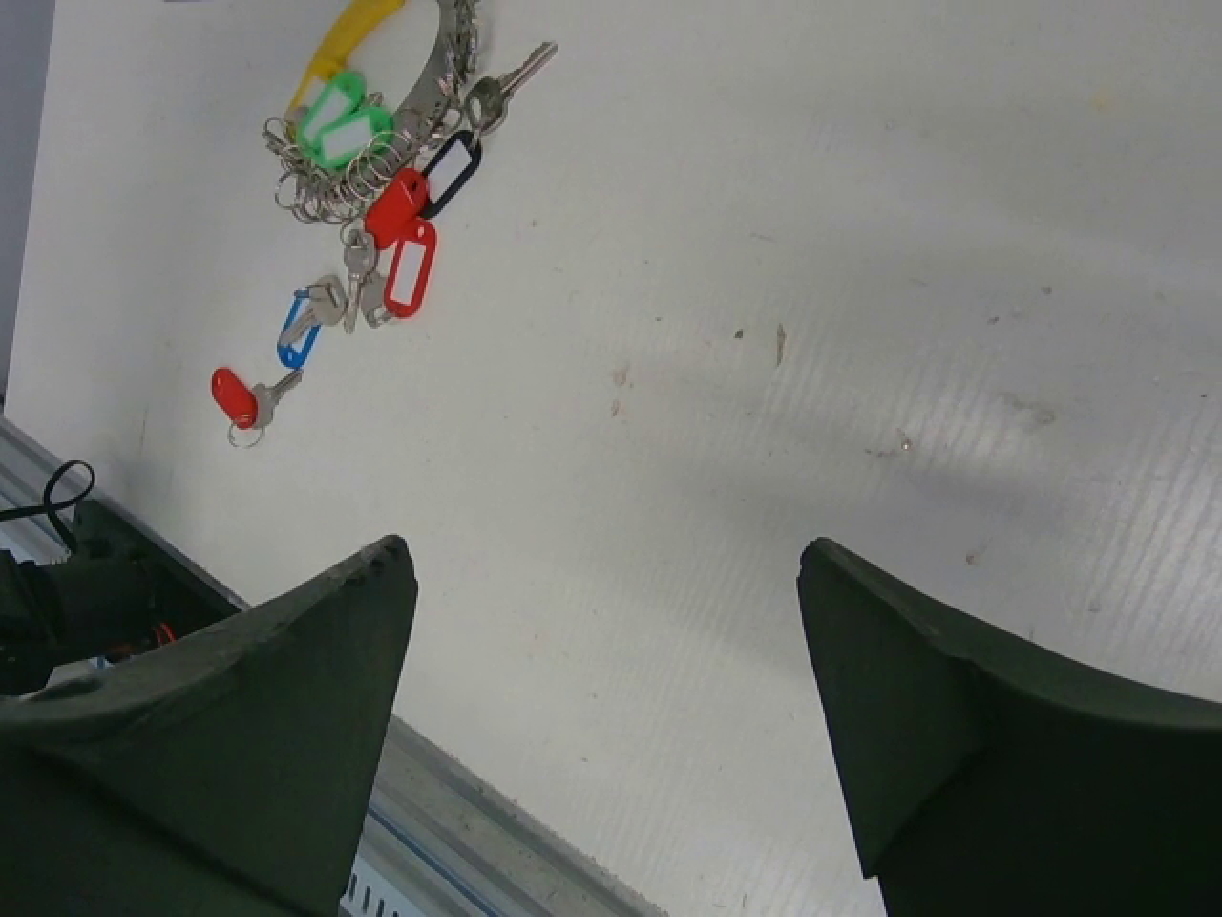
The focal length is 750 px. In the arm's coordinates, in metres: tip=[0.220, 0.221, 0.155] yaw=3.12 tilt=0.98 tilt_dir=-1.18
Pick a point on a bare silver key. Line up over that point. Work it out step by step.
Bare silver key: at (485, 106)
Going straight down, the gripper lands at: (806, 508)
Gap right in the image ≈ -0.149 m
Gap up in the image ≈ 0.178 m
Image right, in the arm's axes = (cos(yaw), sin(yaw)) = (cos(3.12), sin(3.12)) = (-1.000, 0.022)
Image up, in the arm's axes = (-sin(yaw), cos(yaw)) = (-0.022, -1.000)
Move = gap right · image right + gap up · image up = -0.149 · (-1.000, 0.022) + 0.178 · (-0.022, -1.000) = (0.145, -0.181) m
Goal = tip + move = (0.220, 0.221) + (0.145, -0.181) = (0.365, 0.040) m
Distance to move = √(0.145² + (-0.181)²) = 0.232 m
Lined up before the move (within 0.02 m)? 0.232 ≥ 0.02, so no
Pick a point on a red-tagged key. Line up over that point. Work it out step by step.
Red-tagged key: at (405, 195)
Going straight down, the gripper lands at: (806, 508)
Gap right in the image ≈ -0.195 m
Gap up in the image ≈ 0.143 m
Image right, in the arm's axes = (cos(yaw), sin(yaw)) = (cos(3.12), sin(3.12)) = (-1.000, 0.022)
Image up, in the arm's axes = (-sin(yaw), cos(yaw)) = (-0.022, -1.000)
Move = gap right · image right + gap up · image up = -0.195 · (-1.000, 0.022) + 0.143 · (-0.022, -1.000) = (0.192, -0.147) m
Goal = tip + move = (0.220, 0.221) + (0.192, -0.147) = (0.412, 0.074) m
Distance to move = √(0.192² + (-0.147)²) = 0.242 m
Lined up before the move (within 0.02 m)? 0.242 ≥ 0.02, so no
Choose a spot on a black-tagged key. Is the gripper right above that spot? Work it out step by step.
Black-tagged key: at (461, 153)
Going straight down, the gripper lands at: (806, 508)
Gap right in the image ≈ -0.163 m
Gap up in the image ≈ 0.159 m
Image right, in the arm's axes = (cos(yaw), sin(yaw)) = (cos(3.12), sin(3.12)) = (-1.000, 0.022)
Image up, in the arm's axes = (-sin(yaw), cos(yaw)) = (-0.022, -1.000)
Move = gap right · image right + gap up · image up = -0.163 · (-1.000, 0.022) + 0.159 · (-0.022, -1.000) = (0.160, -0.163) m
Goal = tip + move = (0.220, 0.221) + (0.160, -0.163) = (0.380, 0.058) m
Distance to move = √(0.160² + (-0.163)²) = 0.228 m
Lined up (within 0.02 m)? 0.228 ≥ 0.02, so no
